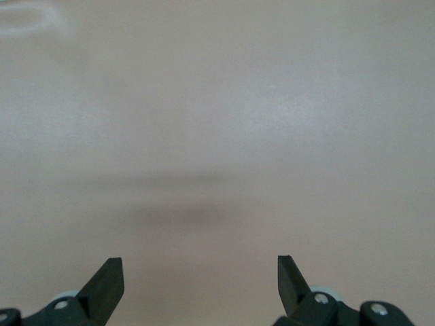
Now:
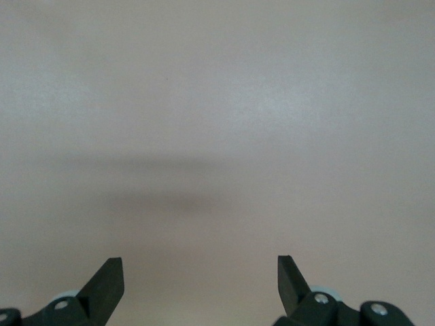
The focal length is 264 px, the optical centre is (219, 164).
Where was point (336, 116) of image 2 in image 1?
[351, 117]
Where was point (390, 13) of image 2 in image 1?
[395, 13]
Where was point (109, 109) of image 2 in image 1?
[129, 130]
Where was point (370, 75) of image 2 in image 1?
[380, 75]
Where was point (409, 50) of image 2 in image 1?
[418, 46]
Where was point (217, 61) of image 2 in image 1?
[228, 75]
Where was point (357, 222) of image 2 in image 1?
[383, 222]
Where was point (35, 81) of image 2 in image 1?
[60, 109]
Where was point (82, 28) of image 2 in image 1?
[101, 57]
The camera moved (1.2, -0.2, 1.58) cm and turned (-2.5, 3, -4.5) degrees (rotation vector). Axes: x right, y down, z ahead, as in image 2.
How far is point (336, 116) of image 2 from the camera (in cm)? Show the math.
Same point in image 1: (351, 117)
Lens distortion: small
Corrected for the turn = (351, 117) rotated by (2.5, -3, 4.5) degrees = (339, 116)
Shift in x = 339 − 336 = 3 px, too small to triangulate
Depth ≈ 57.7 cm
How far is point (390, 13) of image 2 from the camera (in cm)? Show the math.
Same point in image 1: (395, 13)
Lens distortion: small
Corrected for the turn = (395, 13) rotated by (2.5, -3, 4.5) degrees = (391, 17)
Shift in y = 17 − 13 = 4 px, too small to triangulate
Depth ≈ 54.3 cm
